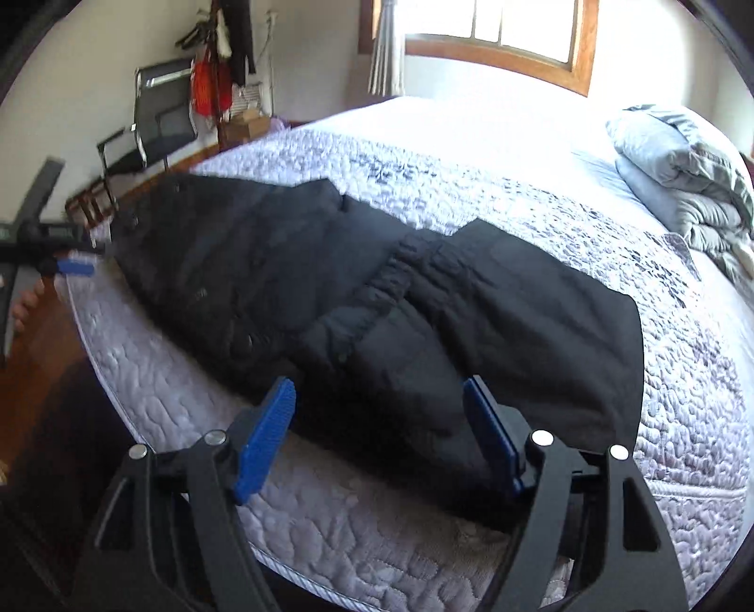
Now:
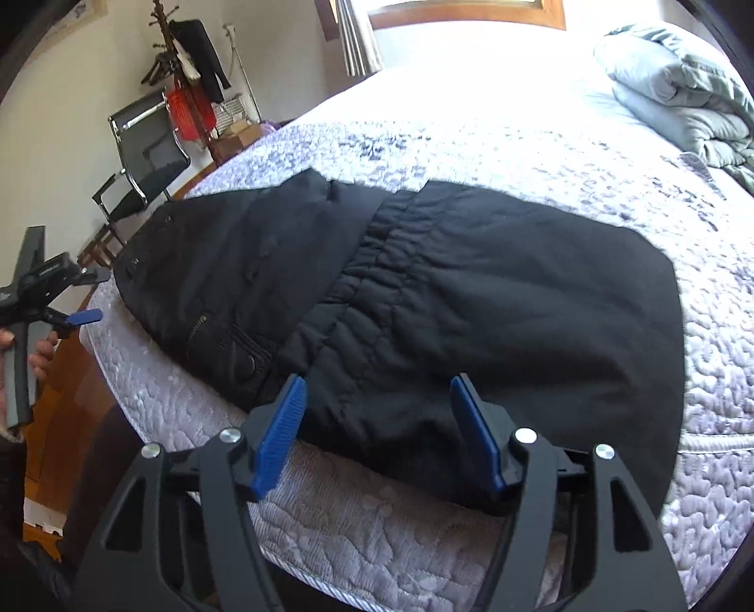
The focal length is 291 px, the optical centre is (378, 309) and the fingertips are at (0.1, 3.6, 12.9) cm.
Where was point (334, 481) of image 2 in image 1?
[307, 467]
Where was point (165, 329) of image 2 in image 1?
[159, 293]
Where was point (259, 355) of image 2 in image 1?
[257, 338]
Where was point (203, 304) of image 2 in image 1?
[203, 278]
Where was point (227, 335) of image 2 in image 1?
[226, 312]
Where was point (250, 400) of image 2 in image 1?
[239, 379]
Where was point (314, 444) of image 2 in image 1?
[294, 431]
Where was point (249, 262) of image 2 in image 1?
[256, 250]
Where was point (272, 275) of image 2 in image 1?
[279, 267]
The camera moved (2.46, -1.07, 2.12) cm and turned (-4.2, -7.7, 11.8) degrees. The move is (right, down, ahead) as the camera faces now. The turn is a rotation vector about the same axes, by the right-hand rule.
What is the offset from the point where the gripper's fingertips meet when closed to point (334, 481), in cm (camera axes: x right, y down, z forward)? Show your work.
Same point in image 1: (307, 467)
Lens distortion: significant, but it mostly cancels in the depth
With the camera's turn undone = (307, 467) rotated by (4.2, 7.7, -11.8) degrees = (379, 445)
Shift in x = 379 - 334 = 45 px
Pixels from centre = 379 - 378 = 1 px
Depth = (focal length · move right - pixels from centre · move ahead) / shift = (291 · 2.46 - 1 · 2.12) / 45 = (715.86 - 2.12) / 45 = 713.74 / 45 = 15.9 cm
Right of the camera ≈ -2.8 cm
Down from the camera ≈ 10.9 cm
Offset = (right, down, depth) - fingertips = (-2.8, 10.9, 15.9) - (0.1, 3.6, 12.9) = (-2.9, 7.3, 3.0) cm
Between the fingers? no
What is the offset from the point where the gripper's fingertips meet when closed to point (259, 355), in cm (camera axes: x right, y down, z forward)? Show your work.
Same point in image 1: (257, 338)
Lens distortion: small
With the camera's turn undone = (257, 338) rotated by (4.2, 7.7, -11.8) degrees = (307, 335)
Shift in x = 307 - 259 = 48 px
Pixels from centre = 307 - 378 = -71 px
Depth = (focal length · move right - pixels from centre · move ahead) / shift = (291 · 2.46 - (-71) · 2.12) / 48 = (715.86 - (-150.52)) / 48 = 866.38 / 48 = 18.0 cm
Right of the camera ≈ -8.0 cm
Down from the camera ≈ 3.1 cm
Offset = (right, down, depth) - fingertips = (-8.0, 3.1, 18.0) - (0.1, 3.6, 12.9) = (-8.1, -0.5, 5.1) cm
Between the fingers? no
